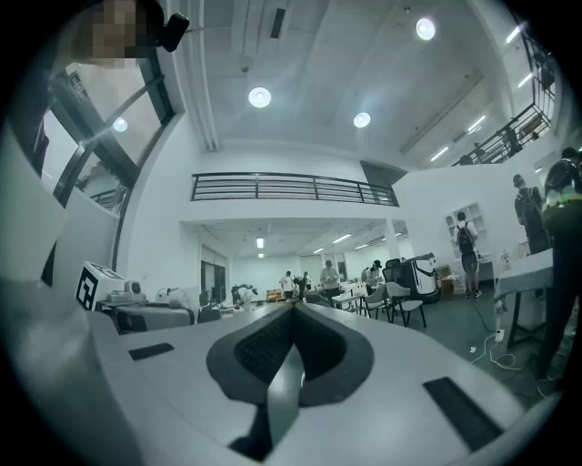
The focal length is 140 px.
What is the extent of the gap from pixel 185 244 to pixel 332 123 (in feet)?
21.39

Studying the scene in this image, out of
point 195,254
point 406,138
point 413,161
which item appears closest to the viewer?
point 195,254

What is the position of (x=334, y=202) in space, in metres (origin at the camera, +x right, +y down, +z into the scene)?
(1.158, -0.863, 3.738)

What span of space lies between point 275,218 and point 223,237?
2656 millimetres

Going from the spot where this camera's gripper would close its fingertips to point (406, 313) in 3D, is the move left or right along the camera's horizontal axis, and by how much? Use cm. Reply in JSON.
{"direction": "right", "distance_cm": 260.8}

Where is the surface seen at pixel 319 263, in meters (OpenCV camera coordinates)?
(1.523, 1.744, 7.711)

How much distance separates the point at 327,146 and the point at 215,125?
4.12m

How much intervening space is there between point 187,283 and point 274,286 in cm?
462.6

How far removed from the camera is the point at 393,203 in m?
4.87

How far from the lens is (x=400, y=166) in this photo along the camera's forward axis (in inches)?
226.32

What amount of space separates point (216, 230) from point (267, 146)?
11.183 feet

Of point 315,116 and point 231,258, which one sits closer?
point 315,116

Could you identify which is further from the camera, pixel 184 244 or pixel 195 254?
pixel 195 254

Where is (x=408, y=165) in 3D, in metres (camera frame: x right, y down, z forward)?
(6.694, -3.937, 6.089)

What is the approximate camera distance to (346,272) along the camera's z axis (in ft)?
24.50

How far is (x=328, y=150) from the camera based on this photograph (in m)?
4.81

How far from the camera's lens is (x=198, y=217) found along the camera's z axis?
9.468ft

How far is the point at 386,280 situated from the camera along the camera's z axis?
272.7cm

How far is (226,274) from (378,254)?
9.09 metres

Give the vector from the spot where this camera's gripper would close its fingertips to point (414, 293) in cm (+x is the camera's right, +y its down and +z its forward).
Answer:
(272.9, 130.5, 224.3)

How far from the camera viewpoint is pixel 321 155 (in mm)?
4840

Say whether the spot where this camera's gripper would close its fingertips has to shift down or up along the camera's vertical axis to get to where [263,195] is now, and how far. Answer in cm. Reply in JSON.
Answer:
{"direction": "up", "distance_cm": 108.6}

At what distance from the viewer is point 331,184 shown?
4188mm

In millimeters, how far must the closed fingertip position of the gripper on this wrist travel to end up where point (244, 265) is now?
7438

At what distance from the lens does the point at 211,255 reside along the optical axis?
524.1 cm

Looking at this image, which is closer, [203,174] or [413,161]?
[203,174]

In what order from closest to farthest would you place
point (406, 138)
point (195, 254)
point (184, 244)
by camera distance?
point (184, 244), point (195, 254), point (406, 138)
